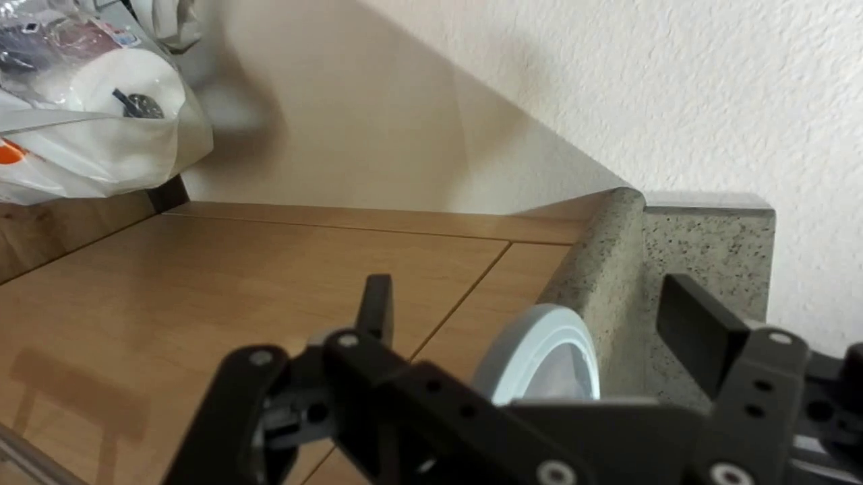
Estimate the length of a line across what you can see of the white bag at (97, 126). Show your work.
Real span ~ 12.1 cm
Endpoints: (85, 63), (111, 194)
Span in the image = sqrt((111 - 85)**2 + (194 - 63)**2) = 134 px
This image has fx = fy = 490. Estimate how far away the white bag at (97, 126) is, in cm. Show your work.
Depth = focal length * real span / span in the image = 490 * 12.1 / 134 = 44.2 cm
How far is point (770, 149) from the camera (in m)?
0.389
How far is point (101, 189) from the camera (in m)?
0.484
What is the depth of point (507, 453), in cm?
7.4
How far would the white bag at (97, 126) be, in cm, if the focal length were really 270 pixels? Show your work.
Depth = focal length * real span / span in the image = 270 * 12.1 / 134 = 24.4 cm
